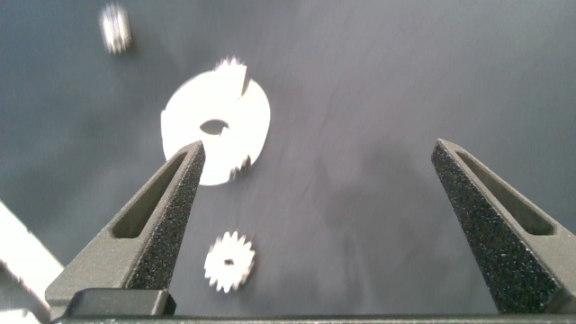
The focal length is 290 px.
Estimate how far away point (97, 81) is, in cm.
40.0
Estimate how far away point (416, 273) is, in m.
0.315
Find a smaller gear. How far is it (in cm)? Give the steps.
Position in the image: (229, 264)
Edges: (208, 254), (250, 270)
Size in the image = √((250 − 208)² + (270 − 254)²) = 45 px
True size ≈ 4.8 cm
Depth = focal length × true size ÷ size in the image = 290 × 4.8 ÷ 45 = 30.9 cm
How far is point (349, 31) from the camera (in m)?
0.411
